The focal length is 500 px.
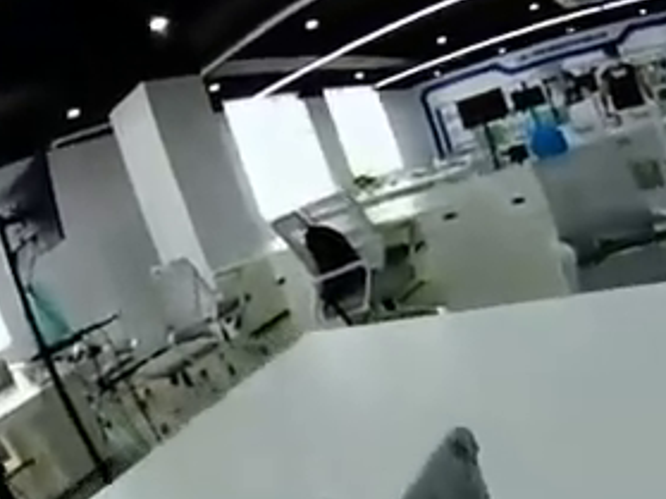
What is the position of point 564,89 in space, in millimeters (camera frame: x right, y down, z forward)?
(2620, -1931, 5222)

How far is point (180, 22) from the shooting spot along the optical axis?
12.637ft

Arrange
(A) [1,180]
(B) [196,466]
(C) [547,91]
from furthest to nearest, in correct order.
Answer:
(C) [547,91] → (A) [1,180] → (B) [196,466]

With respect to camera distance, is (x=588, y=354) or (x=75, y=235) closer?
(x=588, y=354)

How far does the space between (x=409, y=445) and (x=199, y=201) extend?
4.203 meters

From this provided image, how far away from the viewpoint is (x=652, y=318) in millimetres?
638

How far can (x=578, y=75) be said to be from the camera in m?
5.094

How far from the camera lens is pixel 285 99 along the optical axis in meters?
5.807

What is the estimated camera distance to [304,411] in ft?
2.592

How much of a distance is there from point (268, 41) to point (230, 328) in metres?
3.114

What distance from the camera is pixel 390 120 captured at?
19.022ft

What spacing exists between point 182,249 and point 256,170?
124.0cm

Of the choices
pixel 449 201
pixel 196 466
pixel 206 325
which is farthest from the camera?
pixel 206 325

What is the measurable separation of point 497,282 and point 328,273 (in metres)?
0.909

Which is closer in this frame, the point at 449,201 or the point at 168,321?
the point at 449,201

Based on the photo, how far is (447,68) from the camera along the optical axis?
18.628 feet

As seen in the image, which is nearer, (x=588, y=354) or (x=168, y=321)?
(x=588, y=354)

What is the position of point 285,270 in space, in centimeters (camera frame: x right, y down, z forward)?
(-39.7, 17.5, 420.8)

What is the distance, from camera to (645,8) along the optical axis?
4.928 m

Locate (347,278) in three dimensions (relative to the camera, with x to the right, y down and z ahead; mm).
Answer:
(74, 147, 2605)

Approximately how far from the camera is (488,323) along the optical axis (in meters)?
0.872

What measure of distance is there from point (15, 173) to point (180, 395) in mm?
3161

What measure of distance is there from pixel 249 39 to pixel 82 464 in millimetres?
3973
